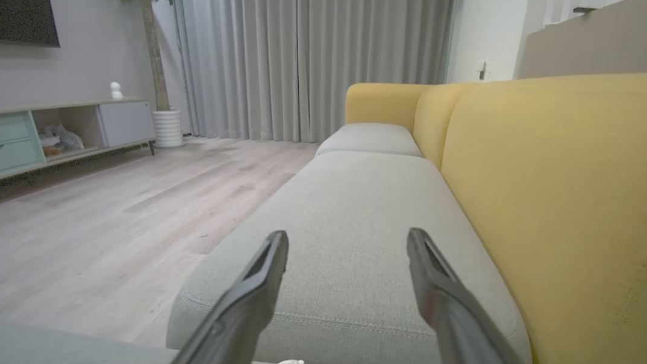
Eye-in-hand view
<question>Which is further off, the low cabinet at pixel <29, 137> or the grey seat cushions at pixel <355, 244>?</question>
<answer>The low cabinet</answer>
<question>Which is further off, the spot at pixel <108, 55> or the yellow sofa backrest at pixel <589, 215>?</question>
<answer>The spot at pixel <108, 55></answer>
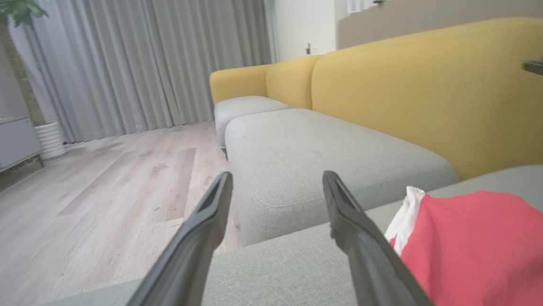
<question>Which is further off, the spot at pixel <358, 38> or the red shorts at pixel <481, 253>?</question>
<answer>The spot at pixel <358, 38></answer>
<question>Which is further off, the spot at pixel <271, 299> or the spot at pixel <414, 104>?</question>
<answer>The spot at pixel <414, 104></answer>
